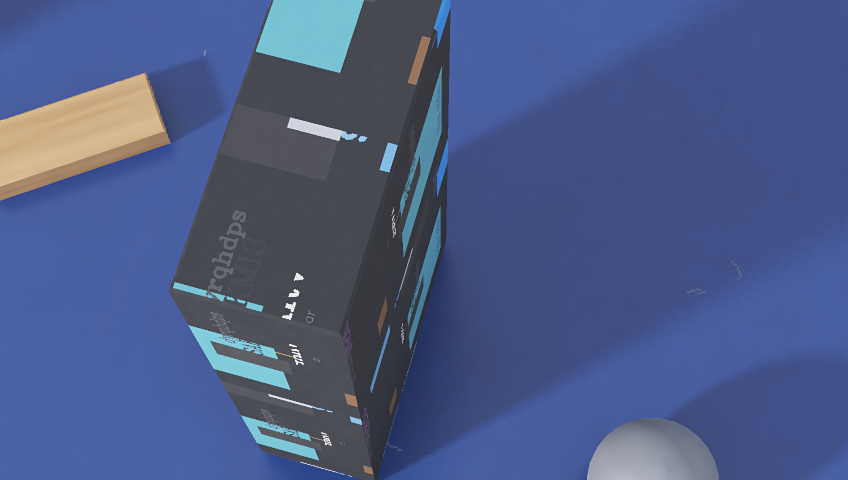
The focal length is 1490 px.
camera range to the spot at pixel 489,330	489 mm
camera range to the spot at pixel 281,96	323 mm
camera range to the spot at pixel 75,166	501 mm
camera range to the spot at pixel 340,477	474 mm
